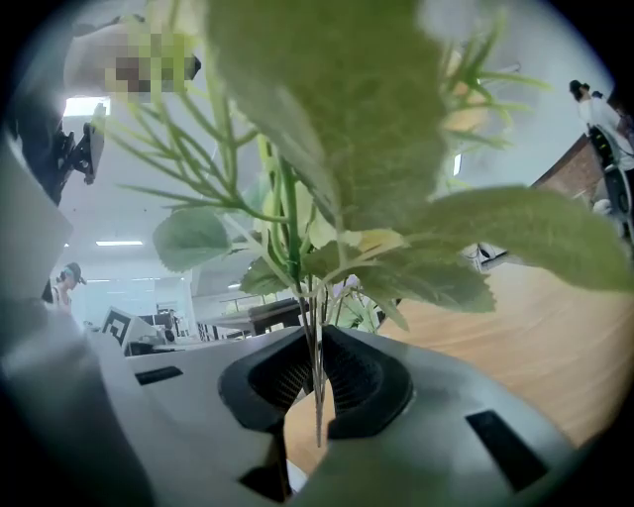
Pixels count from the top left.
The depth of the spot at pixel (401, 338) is 46.2 centimetres.
